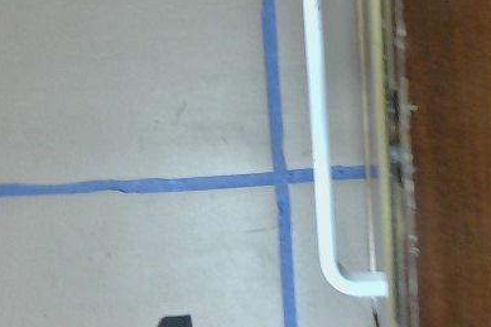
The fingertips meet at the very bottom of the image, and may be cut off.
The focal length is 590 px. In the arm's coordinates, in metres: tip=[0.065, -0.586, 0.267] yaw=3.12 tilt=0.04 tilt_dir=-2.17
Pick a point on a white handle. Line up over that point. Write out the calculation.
White handle: pixel (351, 283)
Spot straight below the gripper: (334, 164)
Offset right in the picture ~ 0.003 m
Offset up in the picture ~ -0.033 m
Picture right, in the arm's axes = (cos(yaw), sin(yaw)) = (cos(3.12), sin(3.12)) = (-1.000, 0.022)
Picture up, in the arm's axes = (-sin(yaw), cos(yaw)) = (-0.022, -1.000)
Move = offset right * picture right + offset up * picture up = 0.003 * (-1.000, 0.022) + (-0.033) * (-0.022, -1.000) = (-0.002, 0.033) m
New position = tip + move = (0.065, -0.586) + (-0.002, 0.033) = (0.063, -0.553) m
Length of the move = sqrt((-0.002)**2 + 0.033**2) = 0.033 m
Lined up to begin with (within 0.02 m)? 0.033 >= 0.02, so no
